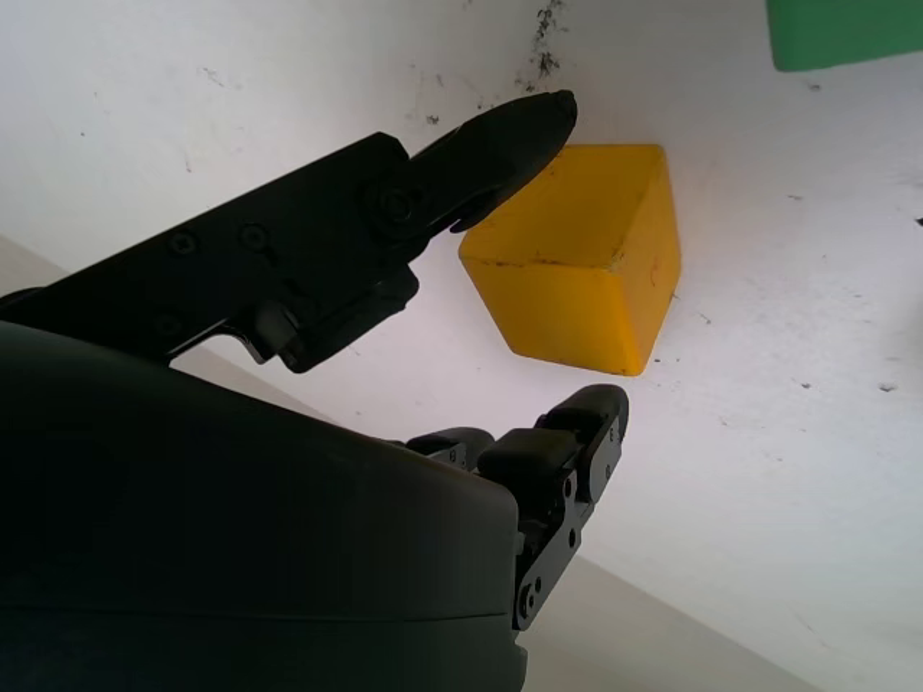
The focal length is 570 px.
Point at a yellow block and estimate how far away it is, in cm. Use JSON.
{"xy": [571, 265], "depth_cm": 14.5}
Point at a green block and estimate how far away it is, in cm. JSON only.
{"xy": [818, 35], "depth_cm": 7.5}
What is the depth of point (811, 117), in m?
0.139
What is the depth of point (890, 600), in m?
0.377
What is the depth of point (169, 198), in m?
0.341
